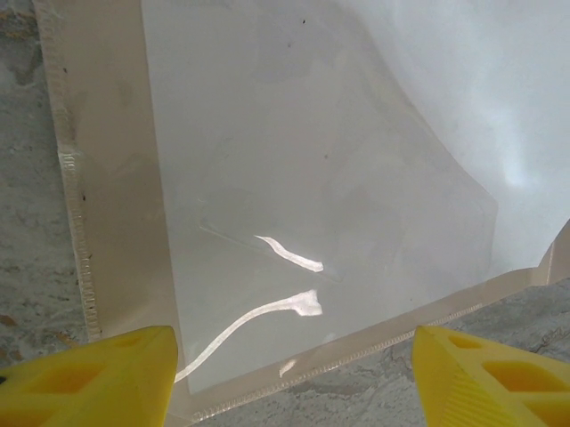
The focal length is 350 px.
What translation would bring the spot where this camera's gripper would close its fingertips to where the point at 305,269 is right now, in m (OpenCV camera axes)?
(0.005, -0.014, 0.043)

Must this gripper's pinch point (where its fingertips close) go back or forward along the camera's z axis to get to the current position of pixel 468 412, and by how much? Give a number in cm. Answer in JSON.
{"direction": "back", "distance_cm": 2.8}

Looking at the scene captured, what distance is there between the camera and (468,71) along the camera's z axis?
0.514ft

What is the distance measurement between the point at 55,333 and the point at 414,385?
172 mm

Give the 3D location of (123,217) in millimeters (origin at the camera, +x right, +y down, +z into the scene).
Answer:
(-48, 1, 101)

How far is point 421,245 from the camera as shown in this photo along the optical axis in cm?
16.6

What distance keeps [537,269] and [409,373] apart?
12.0cm

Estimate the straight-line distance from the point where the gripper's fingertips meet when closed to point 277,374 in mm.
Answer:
57

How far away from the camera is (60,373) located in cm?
7.0

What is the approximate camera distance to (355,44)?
0.413 feet

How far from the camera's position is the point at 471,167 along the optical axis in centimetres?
17.2

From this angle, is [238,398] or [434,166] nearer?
[238,398]

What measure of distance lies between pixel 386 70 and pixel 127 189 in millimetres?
103

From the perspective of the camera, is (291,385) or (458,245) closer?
(291,385)

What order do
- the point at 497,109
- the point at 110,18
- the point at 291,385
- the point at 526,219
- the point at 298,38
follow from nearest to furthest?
the point at 110,18 → the point at 298,38 → the point at 291,385 → the point at 497,109 → the point at 526,219

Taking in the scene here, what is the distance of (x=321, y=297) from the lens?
143 millimetres

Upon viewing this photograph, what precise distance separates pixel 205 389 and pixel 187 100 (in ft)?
0.327

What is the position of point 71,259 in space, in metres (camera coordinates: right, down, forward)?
(-0.061, 0.013, 0.097)

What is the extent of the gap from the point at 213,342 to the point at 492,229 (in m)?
0.160

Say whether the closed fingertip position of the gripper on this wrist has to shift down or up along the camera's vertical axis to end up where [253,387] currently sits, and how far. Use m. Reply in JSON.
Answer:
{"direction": "down", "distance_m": 0.033}

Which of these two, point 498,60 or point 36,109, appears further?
point 498,60

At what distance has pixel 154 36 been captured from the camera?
0.311 feet

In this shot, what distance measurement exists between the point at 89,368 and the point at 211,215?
0.055 meters

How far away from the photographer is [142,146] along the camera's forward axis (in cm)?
9.9

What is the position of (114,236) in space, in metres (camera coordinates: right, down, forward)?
(-0.051, 0.006, 0.101)

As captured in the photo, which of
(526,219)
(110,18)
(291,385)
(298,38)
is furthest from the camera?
(526,219)

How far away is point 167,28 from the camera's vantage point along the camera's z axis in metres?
0.096
